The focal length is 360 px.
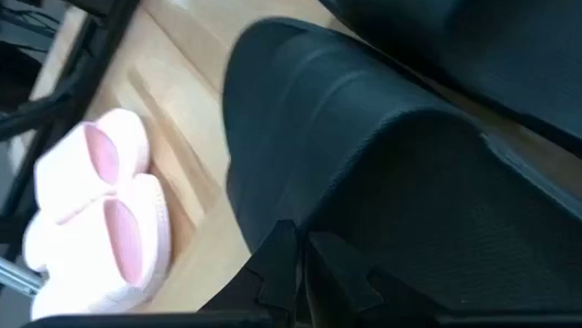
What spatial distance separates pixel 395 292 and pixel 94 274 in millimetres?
308

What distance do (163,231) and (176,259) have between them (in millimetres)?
29

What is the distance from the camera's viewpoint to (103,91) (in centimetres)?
42.7

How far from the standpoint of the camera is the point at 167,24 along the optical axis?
0.37 meters

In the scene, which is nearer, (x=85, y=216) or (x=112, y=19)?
(x=85, y=216)

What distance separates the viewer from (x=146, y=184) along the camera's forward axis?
31.7 cm

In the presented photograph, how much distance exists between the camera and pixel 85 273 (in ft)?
0.99

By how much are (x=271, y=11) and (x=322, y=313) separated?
0.833ft

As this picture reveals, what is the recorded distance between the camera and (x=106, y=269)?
0.29 metres

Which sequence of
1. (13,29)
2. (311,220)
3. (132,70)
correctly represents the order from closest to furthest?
(311,220) → (132,70) → (13,29)

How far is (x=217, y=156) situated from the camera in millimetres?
299

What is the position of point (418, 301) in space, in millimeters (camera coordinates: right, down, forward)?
(22, 24, 62)

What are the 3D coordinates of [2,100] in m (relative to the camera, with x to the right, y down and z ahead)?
(-1.171, -0.257, 1.389)

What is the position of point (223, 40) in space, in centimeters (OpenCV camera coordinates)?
(-5.9, -10.8, 31.2)

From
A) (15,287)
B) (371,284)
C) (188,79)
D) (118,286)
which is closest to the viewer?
(371,284)

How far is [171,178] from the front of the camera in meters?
0.33

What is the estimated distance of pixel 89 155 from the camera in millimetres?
341

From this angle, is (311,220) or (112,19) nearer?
(311,220)

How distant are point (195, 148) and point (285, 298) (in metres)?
0.27

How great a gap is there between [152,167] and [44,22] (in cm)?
135.5

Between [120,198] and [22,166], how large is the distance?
0.30 metres

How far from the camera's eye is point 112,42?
0.41 metres

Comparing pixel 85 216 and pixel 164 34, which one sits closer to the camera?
pixel 85 216
